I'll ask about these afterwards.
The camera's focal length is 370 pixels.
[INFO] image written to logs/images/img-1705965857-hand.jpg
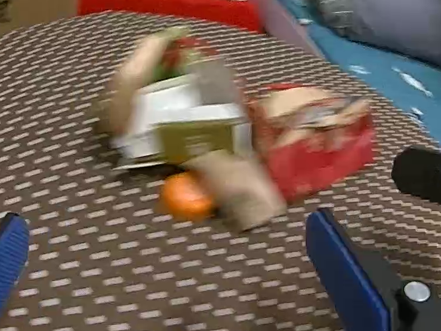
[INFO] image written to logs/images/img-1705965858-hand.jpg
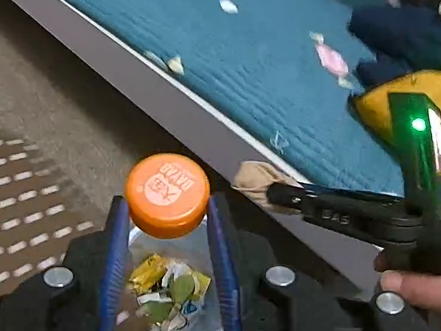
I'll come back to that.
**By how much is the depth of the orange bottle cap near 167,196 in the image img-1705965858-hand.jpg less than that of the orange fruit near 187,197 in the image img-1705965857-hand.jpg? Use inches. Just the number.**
3.4

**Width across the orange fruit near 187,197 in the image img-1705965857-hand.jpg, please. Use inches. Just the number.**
1.3

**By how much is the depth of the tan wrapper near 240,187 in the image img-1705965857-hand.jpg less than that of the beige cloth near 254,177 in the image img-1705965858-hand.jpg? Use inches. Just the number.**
4.7

